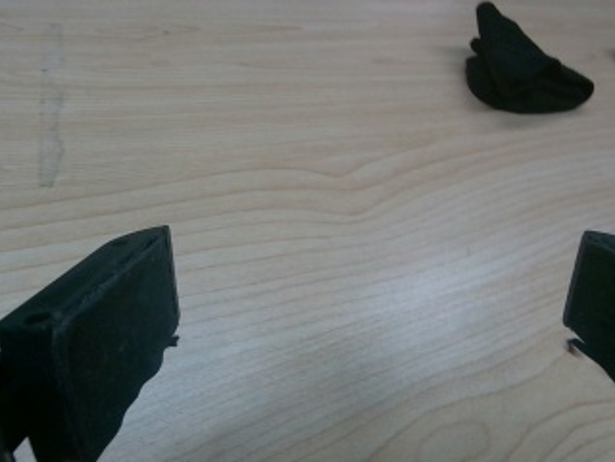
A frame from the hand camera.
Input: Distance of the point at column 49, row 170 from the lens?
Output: That's 0.178 m.
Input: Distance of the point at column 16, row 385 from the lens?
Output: That's 0.059 m.
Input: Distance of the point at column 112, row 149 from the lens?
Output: That's 0.191 m.
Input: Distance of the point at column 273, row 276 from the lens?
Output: That's 0.153 m.
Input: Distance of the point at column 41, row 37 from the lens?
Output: That's 0.250 m.
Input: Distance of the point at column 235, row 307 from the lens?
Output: That's 0.143 m.
